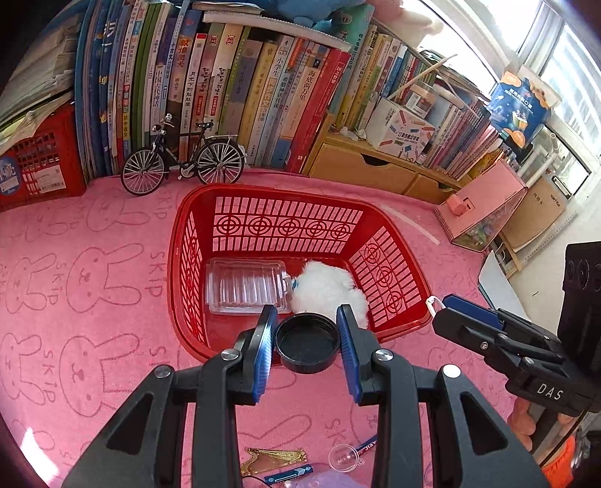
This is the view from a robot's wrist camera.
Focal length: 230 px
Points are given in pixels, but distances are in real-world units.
The spot at (338,198) from the spot at (480,255), distance? Roughly 541 mm.
Out of the spot at (158,127) and the spot at (480,255), which is closer in? the spot at (158,127)
How far is the spot at (261,365) located from the spot at (461,132)? My estimate is 608 mm.
Guess how far the spot at (338,198) is from the lens. About 236 mm.
